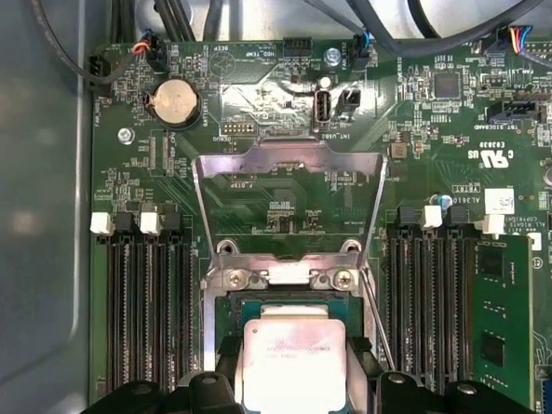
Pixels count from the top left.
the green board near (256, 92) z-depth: 17 cm
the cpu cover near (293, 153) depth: 17 cm
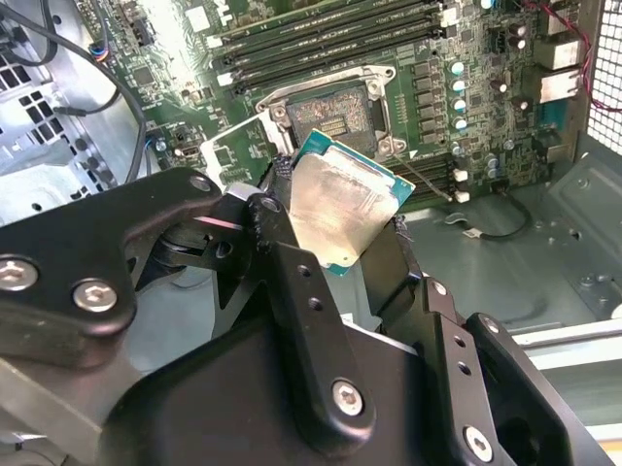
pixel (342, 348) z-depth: 7 cm
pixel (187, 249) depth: 10 cm
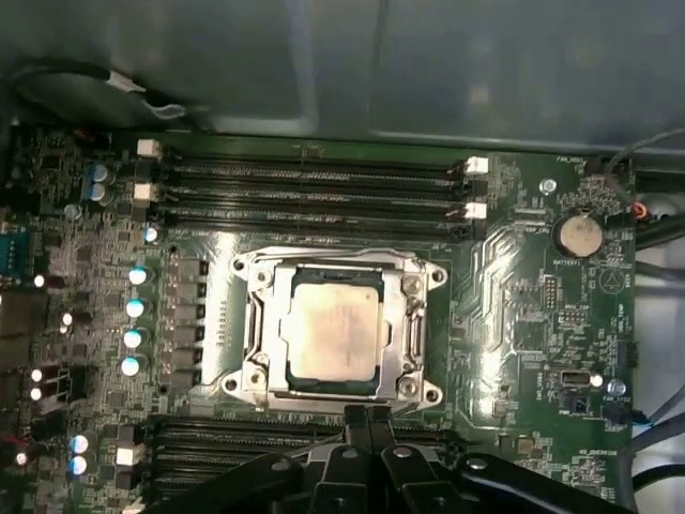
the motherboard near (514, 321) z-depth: 20 cm
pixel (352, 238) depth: 20 cm
